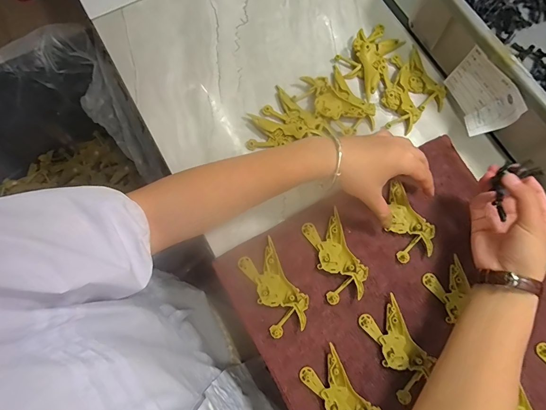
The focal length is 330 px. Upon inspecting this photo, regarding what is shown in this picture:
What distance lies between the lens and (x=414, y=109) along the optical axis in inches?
17.04

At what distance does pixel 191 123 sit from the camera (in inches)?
17.46

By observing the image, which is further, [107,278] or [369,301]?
[369,301]

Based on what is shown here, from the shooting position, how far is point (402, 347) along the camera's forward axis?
36.1 centimetres

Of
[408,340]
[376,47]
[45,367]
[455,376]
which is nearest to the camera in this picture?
[45,367]

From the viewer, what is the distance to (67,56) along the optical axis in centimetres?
57.9

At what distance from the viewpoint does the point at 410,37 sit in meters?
0.481

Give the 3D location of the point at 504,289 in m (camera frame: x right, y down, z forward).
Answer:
(0.215, 0.079, 0.304)

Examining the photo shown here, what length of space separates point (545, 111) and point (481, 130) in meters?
0.061

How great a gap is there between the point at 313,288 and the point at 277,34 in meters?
0.362

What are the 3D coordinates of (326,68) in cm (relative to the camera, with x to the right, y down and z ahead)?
(7.5, -19.3, 46.4)

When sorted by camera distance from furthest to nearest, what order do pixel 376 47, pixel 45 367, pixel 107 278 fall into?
1. pixel 376 47
2. pixel 107 278
3. pixel 45 367

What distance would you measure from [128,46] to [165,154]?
6.78 inches

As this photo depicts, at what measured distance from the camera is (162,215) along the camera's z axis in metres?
0.321

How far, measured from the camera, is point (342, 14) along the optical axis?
483 mm

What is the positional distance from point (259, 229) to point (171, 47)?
286mm

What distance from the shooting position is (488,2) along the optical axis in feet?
1.553

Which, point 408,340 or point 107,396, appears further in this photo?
point 408,340

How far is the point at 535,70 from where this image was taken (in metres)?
0.458

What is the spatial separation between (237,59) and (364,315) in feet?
1.237

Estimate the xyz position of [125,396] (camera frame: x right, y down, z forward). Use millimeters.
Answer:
(-96, 125, 214)

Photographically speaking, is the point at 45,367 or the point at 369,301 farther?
the point at 369,301

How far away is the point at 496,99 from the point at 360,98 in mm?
159
